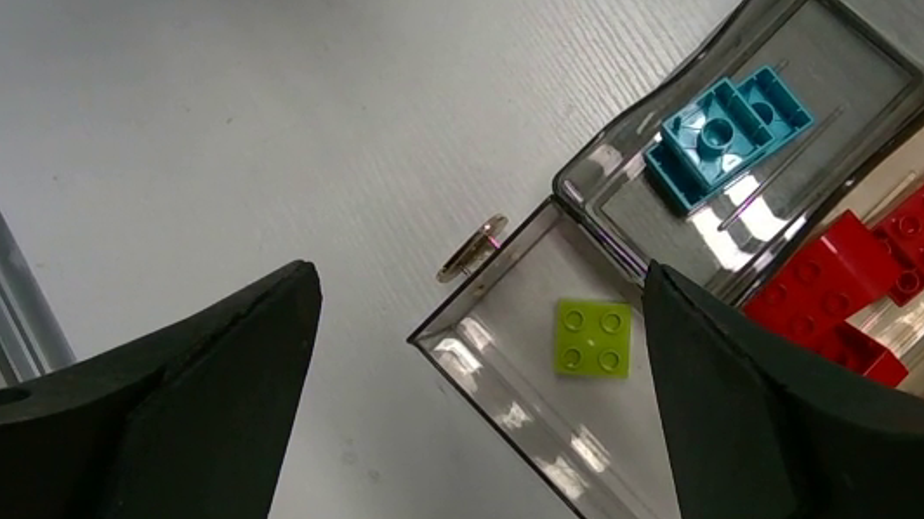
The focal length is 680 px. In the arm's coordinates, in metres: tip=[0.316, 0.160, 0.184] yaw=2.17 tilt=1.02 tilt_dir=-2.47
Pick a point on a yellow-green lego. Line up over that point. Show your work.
Yellow-green lego: at (591, 328)
Where the gripper would land: (540, 287)
Error right in the image ~ 0.023 m
Error up in the image ~ -0.017 m
Image right, in the arm's axes = (cos(yaw), sin(yaw)) = (cos(2.17), sin(2.17)) = (-0.564, 0.826)
Image up, in the arm's axes = (-sin(yaw), cos(yaw)) = (-0.826, -0.564)
Move = error right * image right + error up * image up = 0.023 * (-0.564, 0.826) + (-0.017) * (-0.826, -0.564) = (0.001, 0.029) m
Goal = tip + move = (0.316, 0.160) + (0.001, 0.029) = (0.317, 0.189) m
Distance to move = sqrt(0.001**2 + 0.029**2) = 0.029 m
Already lined up (within 0.02 m)? 0.029 >= 0.02, so no
